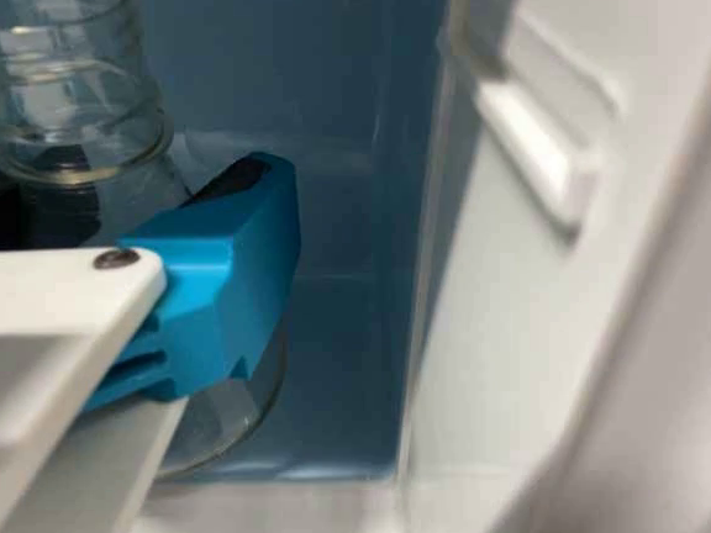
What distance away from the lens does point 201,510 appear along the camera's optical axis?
19.0 centimetres

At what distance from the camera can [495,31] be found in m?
0.082

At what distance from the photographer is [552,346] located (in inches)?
2.48

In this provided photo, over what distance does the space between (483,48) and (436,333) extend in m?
0.064

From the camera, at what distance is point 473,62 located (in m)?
0.091

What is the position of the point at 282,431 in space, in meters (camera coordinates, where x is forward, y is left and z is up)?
(0.213, 0.029, -0.065)

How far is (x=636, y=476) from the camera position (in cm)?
6.0

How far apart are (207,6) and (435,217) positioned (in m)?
0.151

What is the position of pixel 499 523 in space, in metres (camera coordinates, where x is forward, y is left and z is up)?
(0.083, -0.022, -0.040)

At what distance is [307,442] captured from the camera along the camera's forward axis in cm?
20.9

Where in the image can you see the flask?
(69, 77)

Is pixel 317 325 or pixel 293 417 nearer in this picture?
pixel 293 417

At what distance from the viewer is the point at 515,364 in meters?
0.075

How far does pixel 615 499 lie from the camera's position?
0.063 meters

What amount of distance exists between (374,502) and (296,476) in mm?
30

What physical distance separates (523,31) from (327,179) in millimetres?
192

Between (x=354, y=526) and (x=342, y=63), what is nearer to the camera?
(x=354, y=526)

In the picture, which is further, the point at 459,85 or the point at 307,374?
the point at 307,374
